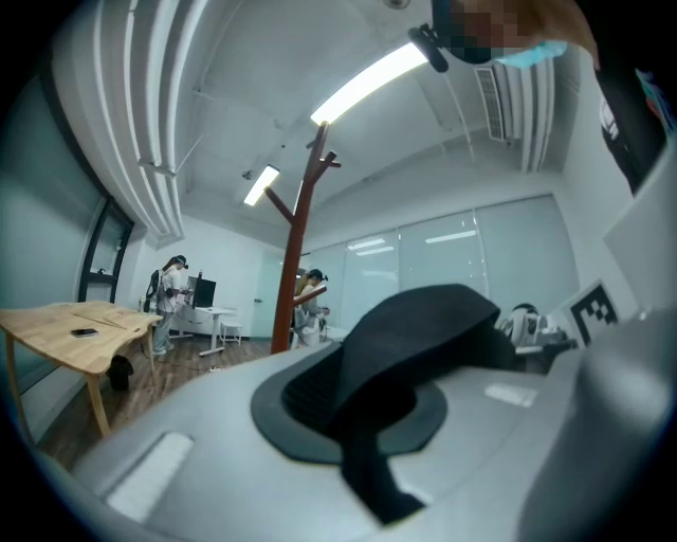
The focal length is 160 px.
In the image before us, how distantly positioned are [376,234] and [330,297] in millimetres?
1514

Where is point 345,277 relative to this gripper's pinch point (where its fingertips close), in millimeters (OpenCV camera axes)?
(101, 155, 2918)

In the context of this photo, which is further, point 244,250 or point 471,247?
point 244,250

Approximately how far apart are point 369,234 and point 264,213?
3122 mm

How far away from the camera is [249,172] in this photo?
2311 millimetres

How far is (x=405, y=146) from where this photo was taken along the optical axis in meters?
2.064

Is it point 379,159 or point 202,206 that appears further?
point 202,206

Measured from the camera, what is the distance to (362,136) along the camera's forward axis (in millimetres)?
2001

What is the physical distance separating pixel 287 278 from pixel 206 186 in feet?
15.036

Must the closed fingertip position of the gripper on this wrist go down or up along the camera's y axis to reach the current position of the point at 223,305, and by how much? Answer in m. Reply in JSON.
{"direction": "down", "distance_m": 0.856}

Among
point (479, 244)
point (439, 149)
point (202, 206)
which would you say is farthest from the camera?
point (202, 206)

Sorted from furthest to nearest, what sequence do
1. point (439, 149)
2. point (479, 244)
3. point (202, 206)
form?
point (202, 206)
point (439, 149)
point (479, 244)

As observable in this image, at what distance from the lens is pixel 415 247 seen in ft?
7.358

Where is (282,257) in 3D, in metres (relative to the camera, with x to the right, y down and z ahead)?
(-1.657, -0.270, 4.511)

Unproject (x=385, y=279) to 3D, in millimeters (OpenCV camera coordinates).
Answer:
(721, 205, 2444)

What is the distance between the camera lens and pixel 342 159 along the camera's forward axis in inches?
97.95

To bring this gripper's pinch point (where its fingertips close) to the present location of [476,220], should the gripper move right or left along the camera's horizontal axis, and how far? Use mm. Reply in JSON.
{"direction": "right", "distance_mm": 1800}

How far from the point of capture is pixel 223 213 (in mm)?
3435

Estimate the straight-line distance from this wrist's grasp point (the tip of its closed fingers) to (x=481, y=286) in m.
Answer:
2.192

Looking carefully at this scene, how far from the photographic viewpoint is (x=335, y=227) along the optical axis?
3599 millimetres

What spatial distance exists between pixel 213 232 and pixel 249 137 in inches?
94.88

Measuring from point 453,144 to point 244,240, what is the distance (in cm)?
492.9

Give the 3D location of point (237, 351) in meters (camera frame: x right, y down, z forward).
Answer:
(-2.045, 1.707, 2.657)

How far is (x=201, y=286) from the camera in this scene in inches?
90.38

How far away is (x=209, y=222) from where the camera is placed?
10.440 feet

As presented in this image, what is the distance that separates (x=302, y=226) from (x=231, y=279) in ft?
13.213
